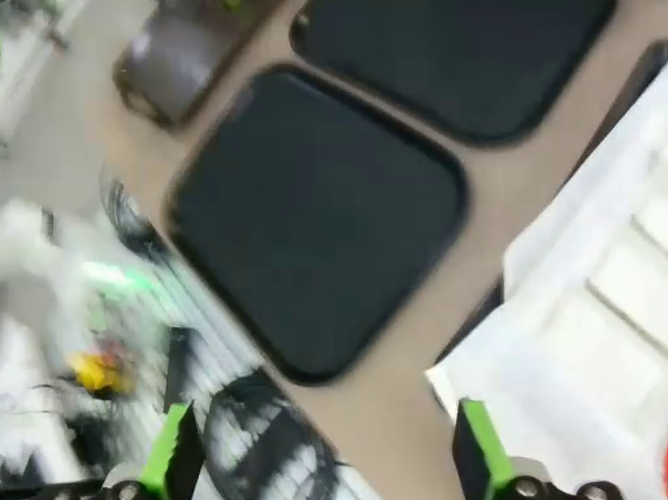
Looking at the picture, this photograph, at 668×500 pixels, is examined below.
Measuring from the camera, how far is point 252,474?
1.969ft

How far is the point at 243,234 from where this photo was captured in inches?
20.53

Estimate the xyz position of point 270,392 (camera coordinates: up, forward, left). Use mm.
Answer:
(-191, 607, 84)

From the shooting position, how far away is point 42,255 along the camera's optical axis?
67.6 cm

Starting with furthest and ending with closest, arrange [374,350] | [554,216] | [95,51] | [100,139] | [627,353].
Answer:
[95,51] > [100,139] > [374,350] > [554,216] > [627,353]

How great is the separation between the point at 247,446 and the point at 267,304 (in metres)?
0.261

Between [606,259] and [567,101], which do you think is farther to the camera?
[567,101]

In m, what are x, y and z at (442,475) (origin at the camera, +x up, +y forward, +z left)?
(-0.188, 0.356, -0.093)

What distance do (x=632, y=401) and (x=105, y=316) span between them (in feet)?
2.688

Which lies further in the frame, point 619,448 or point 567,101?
point 567,101

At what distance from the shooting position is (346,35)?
513mm

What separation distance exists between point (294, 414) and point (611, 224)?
0.446 m

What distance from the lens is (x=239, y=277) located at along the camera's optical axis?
511mm

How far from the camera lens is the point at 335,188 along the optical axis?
1.558ft

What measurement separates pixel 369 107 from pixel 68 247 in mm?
562

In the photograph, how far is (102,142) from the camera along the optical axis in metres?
0.735

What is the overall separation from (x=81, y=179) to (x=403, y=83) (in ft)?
7.406

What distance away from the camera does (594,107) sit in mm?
364

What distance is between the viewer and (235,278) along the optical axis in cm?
51.4

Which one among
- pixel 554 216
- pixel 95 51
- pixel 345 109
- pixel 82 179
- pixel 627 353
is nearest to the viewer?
pixel 627 353

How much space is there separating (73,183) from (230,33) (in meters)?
2.063

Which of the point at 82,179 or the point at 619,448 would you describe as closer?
the point at 619,448

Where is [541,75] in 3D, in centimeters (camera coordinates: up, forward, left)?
(16.4, 39.2, -19.4)
